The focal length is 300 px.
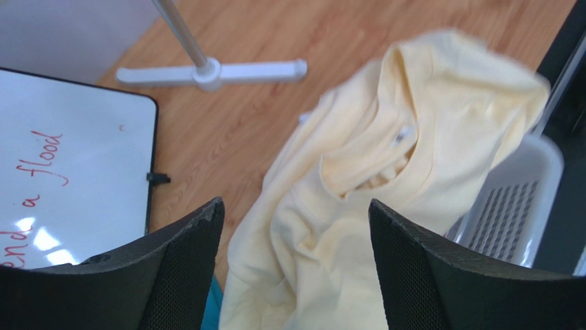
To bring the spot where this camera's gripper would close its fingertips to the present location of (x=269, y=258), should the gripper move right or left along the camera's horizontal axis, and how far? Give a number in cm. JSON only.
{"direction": "left", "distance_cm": 2.4}

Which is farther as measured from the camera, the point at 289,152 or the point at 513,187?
the point at 513,187

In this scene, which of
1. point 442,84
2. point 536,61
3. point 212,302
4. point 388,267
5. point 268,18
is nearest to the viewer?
point 388,267

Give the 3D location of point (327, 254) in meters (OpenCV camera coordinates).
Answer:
(0.026, 0.077, 0.261)

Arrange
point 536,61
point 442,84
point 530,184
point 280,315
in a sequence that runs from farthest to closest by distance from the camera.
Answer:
1. point 536,61
2. point 530,184
3. point 442,84
4. point 280,315

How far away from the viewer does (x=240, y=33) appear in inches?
23.72

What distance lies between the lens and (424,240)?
0.305 feet

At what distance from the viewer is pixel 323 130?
0.932 ft

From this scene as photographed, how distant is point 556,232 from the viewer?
1.337ft

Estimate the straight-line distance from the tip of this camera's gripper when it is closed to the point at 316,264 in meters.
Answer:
0.110

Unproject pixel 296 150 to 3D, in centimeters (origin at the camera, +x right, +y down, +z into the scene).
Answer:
(-0.2, -1.6, 28.9)

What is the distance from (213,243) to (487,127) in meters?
0.299

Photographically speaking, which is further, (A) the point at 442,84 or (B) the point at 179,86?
(B) the point at 179,86

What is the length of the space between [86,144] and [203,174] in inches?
7.14

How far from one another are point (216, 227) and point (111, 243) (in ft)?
1.246

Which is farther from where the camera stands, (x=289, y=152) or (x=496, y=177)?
(x=496, y=177)

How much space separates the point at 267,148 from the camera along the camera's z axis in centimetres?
50.9

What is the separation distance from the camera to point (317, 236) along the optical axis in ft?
0.807

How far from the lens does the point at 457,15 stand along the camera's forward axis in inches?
21.89

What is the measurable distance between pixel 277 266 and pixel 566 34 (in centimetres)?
64.1

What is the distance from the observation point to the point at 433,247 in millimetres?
88

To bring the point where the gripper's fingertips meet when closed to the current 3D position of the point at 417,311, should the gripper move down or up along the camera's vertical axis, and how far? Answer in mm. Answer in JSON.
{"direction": "down", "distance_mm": 25}

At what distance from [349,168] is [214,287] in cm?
28.9

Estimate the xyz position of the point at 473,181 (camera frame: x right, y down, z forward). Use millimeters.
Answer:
(179, 14, 300)

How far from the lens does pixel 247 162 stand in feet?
1.655

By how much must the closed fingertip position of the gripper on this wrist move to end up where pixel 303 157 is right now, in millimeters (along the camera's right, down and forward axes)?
(7, -28, 127)

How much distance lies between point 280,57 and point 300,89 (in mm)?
87
